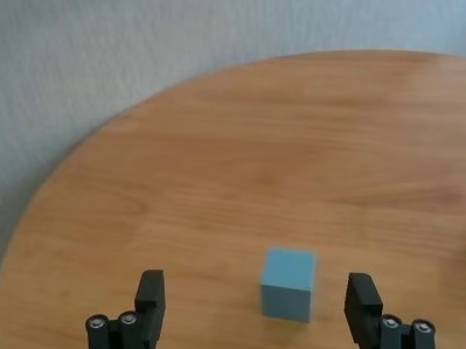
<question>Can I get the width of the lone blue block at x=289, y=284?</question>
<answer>31mm</answer>
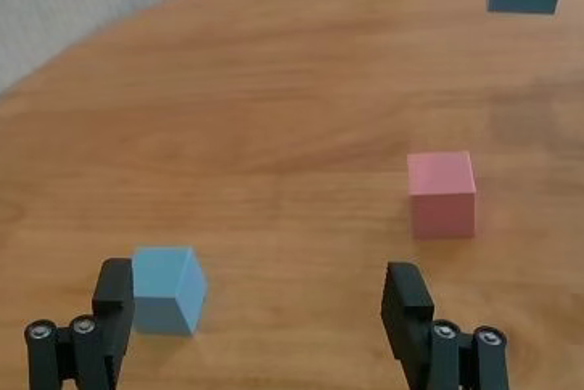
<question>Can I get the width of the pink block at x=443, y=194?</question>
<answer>30mm</answer>
